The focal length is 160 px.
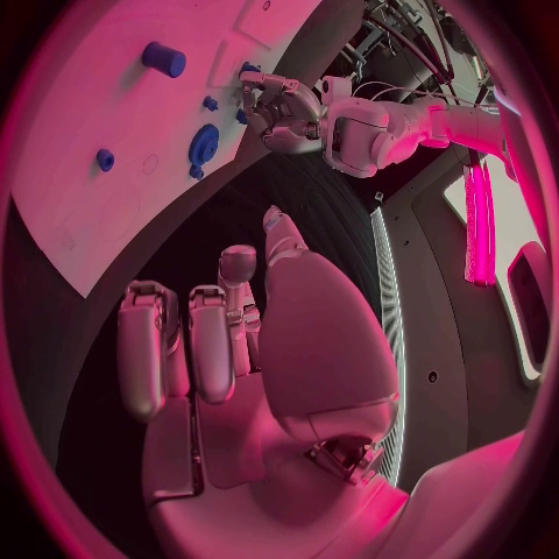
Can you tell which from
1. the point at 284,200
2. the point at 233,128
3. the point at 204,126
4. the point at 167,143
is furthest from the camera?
the point at 284,200

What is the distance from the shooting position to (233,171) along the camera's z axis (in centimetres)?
42.9

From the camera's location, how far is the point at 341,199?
181.8cm

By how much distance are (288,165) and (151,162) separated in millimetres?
1290

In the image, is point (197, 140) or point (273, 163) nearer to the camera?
point (197, 140)

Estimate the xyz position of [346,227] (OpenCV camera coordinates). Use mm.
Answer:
(760, -440, 1538)

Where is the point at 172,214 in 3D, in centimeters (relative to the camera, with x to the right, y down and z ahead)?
(-20.6, -10.4, 26.7)

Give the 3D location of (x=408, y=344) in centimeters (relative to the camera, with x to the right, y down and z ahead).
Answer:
(122.8, 48.0, 109.3)

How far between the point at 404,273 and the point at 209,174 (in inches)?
82.08

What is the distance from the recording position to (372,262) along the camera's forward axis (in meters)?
1.716

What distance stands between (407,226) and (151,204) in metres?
2.752

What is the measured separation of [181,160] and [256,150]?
1.231 ft

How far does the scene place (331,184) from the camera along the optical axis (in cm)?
180.3

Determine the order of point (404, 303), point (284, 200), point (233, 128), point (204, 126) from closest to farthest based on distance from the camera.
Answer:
point (204, 126)
point (233, 128)
point (284, 200)
point (404, 303)

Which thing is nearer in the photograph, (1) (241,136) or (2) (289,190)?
(1) (241,136)

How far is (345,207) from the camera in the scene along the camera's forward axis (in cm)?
178.9

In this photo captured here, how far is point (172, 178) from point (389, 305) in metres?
1.891

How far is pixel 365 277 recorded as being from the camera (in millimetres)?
1391

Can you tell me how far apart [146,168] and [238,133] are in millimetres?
225

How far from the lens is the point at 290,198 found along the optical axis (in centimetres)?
102.6

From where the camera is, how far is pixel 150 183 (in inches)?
6.04

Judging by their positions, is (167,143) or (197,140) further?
(197,140)

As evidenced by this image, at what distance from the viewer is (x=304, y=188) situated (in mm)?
1233
